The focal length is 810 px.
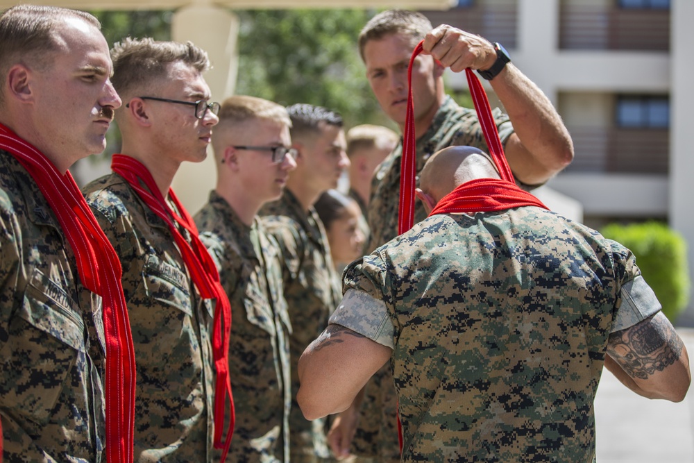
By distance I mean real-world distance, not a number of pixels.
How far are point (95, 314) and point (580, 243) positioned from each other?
1.26 meters

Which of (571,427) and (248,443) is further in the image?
(248,443)

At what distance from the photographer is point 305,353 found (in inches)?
83.7

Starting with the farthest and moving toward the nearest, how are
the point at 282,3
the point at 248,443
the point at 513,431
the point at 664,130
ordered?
1. the point at 664,130
2. the point at 282,3
3. the point at 248,443
4. the point at 513,431

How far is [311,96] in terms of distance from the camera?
45.7 ft

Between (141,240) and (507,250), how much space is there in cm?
118

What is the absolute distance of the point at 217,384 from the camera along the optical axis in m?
2.76

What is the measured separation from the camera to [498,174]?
7.64 feet

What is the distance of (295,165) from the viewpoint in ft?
12.0

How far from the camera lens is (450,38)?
7.97ft

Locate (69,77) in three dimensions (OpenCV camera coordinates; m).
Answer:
(-0.70, -0.39, 2.04)

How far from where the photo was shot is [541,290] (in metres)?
2.05

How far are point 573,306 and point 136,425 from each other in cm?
139

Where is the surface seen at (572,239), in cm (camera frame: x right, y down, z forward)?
(59, 2, 212)

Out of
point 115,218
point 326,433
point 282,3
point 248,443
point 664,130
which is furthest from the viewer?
point 664,130

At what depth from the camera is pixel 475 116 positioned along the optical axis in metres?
3.27

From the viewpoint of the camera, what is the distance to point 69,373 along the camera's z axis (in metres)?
1.90

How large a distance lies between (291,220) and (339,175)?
579 mm

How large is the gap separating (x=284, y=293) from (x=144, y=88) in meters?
1.60

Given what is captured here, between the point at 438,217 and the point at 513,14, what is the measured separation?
19.6m

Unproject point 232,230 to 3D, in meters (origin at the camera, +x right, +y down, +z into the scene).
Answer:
(-0.49, 0.00, 3.45)

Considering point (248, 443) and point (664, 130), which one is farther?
point (664, 130)

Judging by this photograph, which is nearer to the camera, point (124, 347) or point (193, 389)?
point (124, 347)
